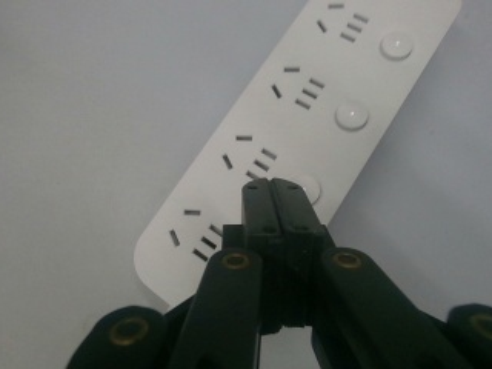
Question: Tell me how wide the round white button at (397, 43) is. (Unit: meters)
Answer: 0.015

